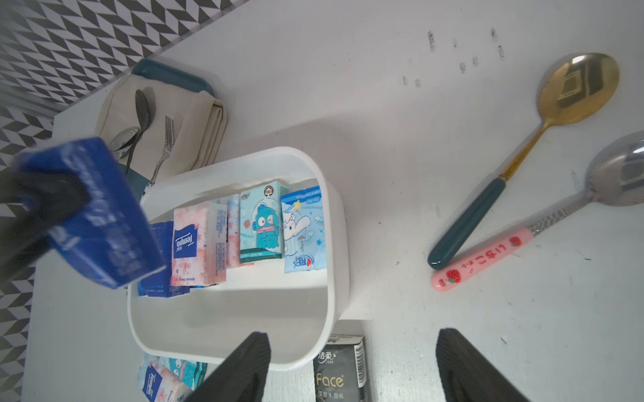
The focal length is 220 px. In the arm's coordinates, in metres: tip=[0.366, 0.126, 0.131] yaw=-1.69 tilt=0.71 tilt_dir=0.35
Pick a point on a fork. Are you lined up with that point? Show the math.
Fork: at (168, 145)
Where the gripper would land, going straight down: (387, 287)
Error right in the image ≈ -0.303 m
Error up in the image ≈ 0.165 m
Image right, in the arm's axes = (cos(yaw), sin(yaw)) = (cos(-1.69), sin(-1.69)) = (-0.119, -0.993)
Image up, in the arm's axes = (-sin(yaw), cos(yaw)) = (0.993, -0.119)
Move = error right × image right + error up × image up = -0.303 × (-0.119, -0.993) + 0.165 × (0.993, -0.119) = (0.200, 0.281) m
Target = tip + move = (0.366, 0.126) + (0.200, 0.281) = (0.566, 0.407) m
Length of the move = √(0.200² + 0.281²) = 0.345 m
Lined up (within 0.02 m)? 0.345 ≥ 0.02, so no
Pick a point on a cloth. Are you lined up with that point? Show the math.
Cloth: at (205, 139)
Where the gripper would land, going straight down: (387, 287)
Error right in the image ≈ -0.236 m
Error up in the image ≈ 0.166 m
Image right, in the arm's axes = (cos(yaw), sin(yaw)) = (cos(-1.69), sin(-1.69)) = (-0.119, -0.993)
Image up, in the arm's axes = (-sin(yaw), cos(yaw)) = (0.993, -0.119)
Move = error right × image right + error up × image up = -0.236 × (-0.119, -0.993) + 0.166 × (0.993, -0.119) = (0.193, 0.215) m
Target = tip + move = (0.366, 0.126) + (0.193, 0.215) = (0.559, 0.341) m
Length of the move = √(0.193² + 0.215²) = 0.289 m
Lined up (within 0.02 m)? 0.289 ≥ 0.02, so no
